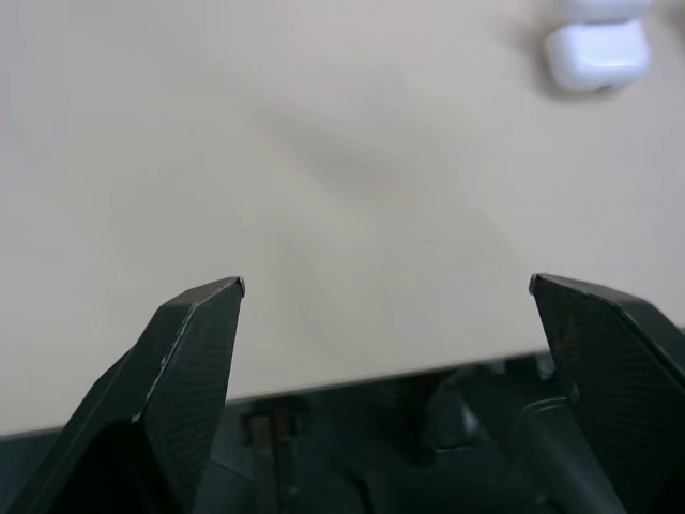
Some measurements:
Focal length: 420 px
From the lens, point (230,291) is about 95 mm away.
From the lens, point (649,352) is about 64 mm away.
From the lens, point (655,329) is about 66 mm away.
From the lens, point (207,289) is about 88 mm away.
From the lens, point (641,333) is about 66 mm away.
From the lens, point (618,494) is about 71 mm away.
